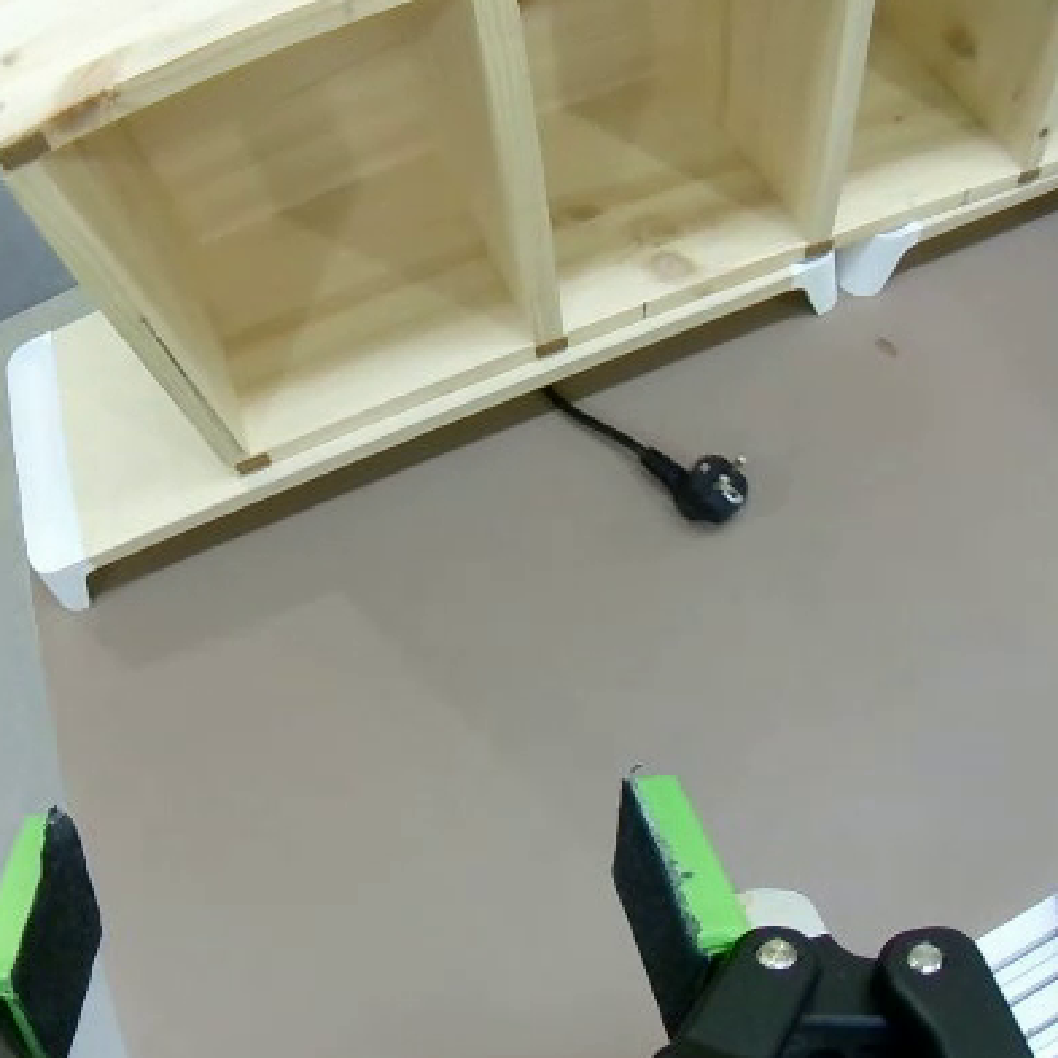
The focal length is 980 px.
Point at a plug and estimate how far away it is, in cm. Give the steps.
Pixel: (709, 491)
Edges: (660, 484), (746, 492)
Size in pixels = √((746 - 660)² + (492 - 484)²) = 86 px
Actual size ≈ 5.3 cm
Depth = focal length × actual size / size in pixels = 980 × 5.3 / 86 = 60.4 cm
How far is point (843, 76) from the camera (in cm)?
42.9
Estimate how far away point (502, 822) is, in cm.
52.7
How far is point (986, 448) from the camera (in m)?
0.547
